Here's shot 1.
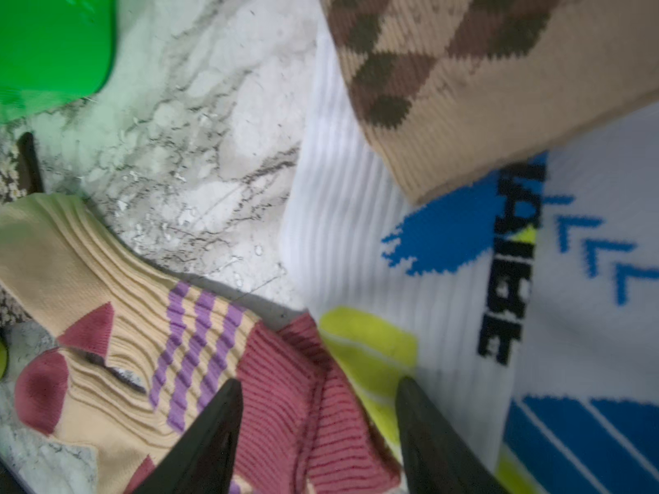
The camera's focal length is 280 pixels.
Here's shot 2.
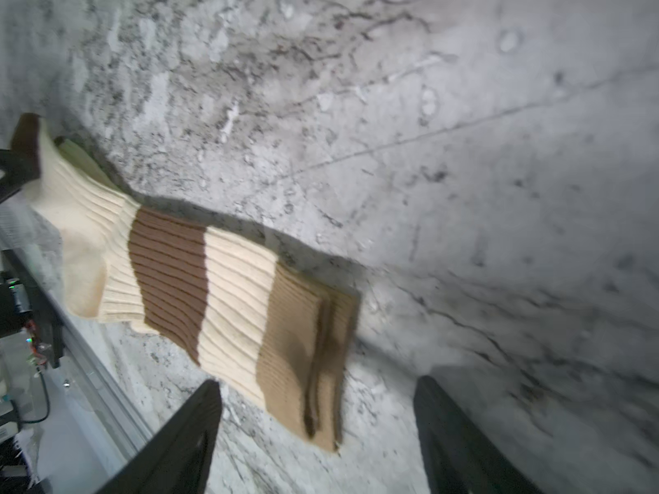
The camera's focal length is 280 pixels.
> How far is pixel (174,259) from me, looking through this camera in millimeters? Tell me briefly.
Roughly 143 millimeters.
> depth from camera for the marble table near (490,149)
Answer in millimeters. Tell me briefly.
That's 79 millimeters.
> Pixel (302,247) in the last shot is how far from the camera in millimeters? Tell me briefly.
Close to 117 millimeters.
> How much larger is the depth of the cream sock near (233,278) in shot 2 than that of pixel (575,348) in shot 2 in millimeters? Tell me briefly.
Around 48 millimeters, I think.
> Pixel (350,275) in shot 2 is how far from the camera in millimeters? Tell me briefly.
107 millimeters, roughly.
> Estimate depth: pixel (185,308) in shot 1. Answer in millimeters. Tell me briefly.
165 millimeters from the camera.
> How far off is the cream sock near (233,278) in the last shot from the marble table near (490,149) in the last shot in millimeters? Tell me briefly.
That's roughly 107 millimeters.
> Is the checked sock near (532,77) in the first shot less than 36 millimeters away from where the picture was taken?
No.
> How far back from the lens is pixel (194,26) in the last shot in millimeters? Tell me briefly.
Roughly 128 millimeters from the viewpoint.
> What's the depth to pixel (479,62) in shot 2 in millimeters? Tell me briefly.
It's about 77 millimeters away.
